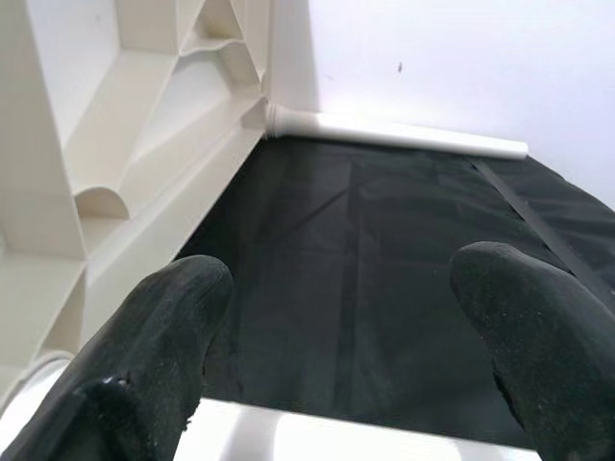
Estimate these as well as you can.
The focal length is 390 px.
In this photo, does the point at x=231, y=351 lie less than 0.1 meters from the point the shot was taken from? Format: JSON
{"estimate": false}
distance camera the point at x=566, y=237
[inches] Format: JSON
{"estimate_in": 17.9}
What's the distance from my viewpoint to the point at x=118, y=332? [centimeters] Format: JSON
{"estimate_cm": 6.4}
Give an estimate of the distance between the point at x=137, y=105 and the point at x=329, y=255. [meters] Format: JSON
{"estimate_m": 0.210}
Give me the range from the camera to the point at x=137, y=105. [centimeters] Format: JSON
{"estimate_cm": 21.0}
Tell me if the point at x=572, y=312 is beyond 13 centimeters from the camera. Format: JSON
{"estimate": false}
